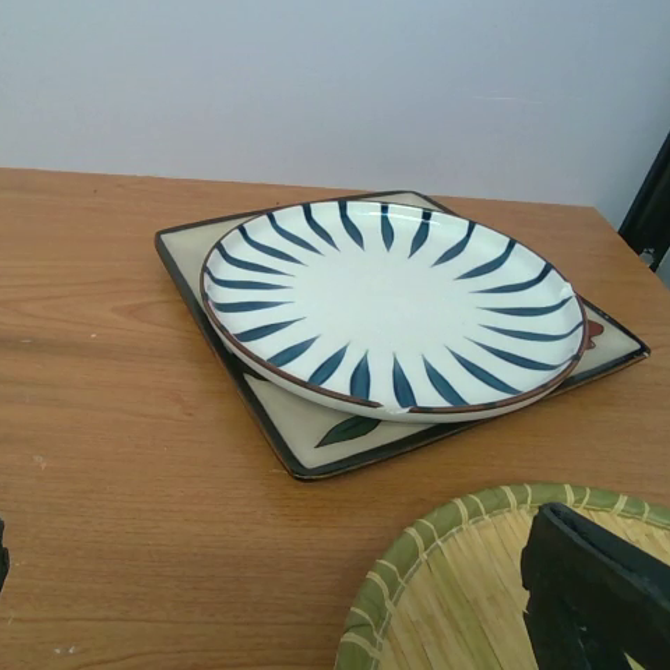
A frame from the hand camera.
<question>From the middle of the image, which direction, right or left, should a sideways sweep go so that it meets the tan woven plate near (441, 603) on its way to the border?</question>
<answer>Right.</answer>
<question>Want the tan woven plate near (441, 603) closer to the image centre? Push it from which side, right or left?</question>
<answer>Right.</answer>
